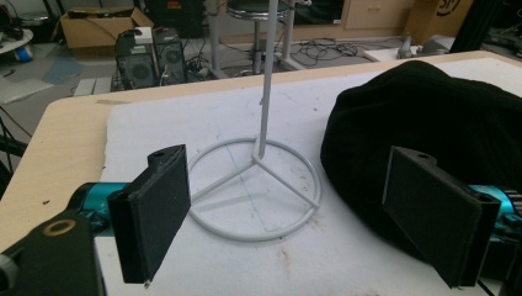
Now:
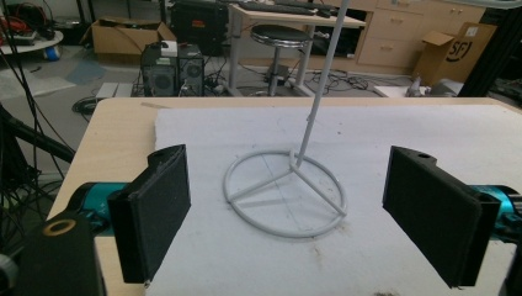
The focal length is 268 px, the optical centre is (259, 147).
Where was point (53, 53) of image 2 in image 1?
[25, 54]
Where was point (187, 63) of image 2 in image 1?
[165, 49]
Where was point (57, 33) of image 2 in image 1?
[25, 32]
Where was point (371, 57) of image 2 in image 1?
[358, 20]
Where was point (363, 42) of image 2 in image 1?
[349, 5]
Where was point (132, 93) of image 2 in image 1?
[111, 87]
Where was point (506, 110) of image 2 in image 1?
[499, 62]
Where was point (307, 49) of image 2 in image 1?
[289, 20]
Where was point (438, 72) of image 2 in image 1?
[429, 28]
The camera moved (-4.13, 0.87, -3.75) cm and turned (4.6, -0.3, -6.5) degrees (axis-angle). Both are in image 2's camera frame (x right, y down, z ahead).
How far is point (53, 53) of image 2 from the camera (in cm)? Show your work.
In image 1: (25, 54)
Lens distortion: small
Without the rotation = (25, 54) rotated by (-4.6, 0.3, 6.5) degrees = (44, 53)
Parallax in x = 44 - 53 = -9 px, too small to triangulate
Depth by eye: about 218.2 cm
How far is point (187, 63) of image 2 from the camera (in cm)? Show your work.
In image 1: (165, 49)
Lens distortion: small
Without the rotation = (165, 49) rotated by (-4.6, 0.3, 6.5) degrees = (179, 63)
Parallax in x = 179 - 187 = -8 px, too small to triangulate
Depth by eye: about 159.7 cm
